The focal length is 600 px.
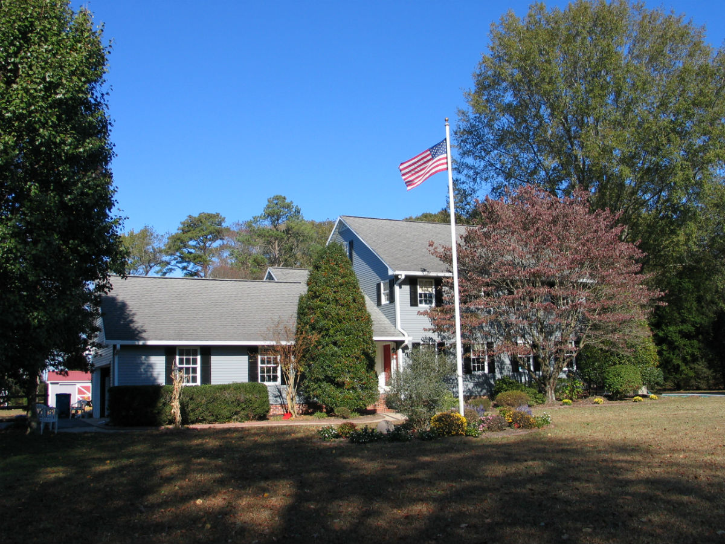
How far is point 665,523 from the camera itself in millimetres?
5762

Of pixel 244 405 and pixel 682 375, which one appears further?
pixel 682 375

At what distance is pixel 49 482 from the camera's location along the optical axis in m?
8.37

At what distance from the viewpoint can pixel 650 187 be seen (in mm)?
24922

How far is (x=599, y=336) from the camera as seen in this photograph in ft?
67.2

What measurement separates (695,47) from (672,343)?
531 inches

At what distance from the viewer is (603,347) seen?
20984 mm

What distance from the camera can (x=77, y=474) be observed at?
8.91m

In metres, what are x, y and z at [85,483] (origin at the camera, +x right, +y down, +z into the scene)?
(-3.80, 2.89, 8.23)

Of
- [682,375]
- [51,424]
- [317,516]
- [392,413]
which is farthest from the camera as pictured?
[682,375]

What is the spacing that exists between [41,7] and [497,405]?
17.2 m

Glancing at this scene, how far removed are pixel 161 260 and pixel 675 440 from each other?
44.1 meters

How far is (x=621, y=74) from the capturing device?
24.0 meters

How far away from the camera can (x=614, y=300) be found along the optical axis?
19.8m

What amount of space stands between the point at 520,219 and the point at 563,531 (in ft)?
48.8

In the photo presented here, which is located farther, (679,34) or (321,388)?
(679,34)

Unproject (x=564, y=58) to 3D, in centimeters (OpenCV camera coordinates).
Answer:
(855, -901, 2541)

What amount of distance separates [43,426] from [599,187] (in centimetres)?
2224

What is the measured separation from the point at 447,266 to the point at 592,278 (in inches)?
214

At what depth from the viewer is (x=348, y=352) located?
1842 centimetres

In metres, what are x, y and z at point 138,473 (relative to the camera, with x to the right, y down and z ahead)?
(-3.30, 2.97, 8.84)

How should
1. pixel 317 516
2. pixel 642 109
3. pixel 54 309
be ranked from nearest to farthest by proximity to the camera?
1. pixel 317 516
2. pixel 54 309
3. pixel 642 109

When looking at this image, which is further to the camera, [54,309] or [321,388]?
[321,388]
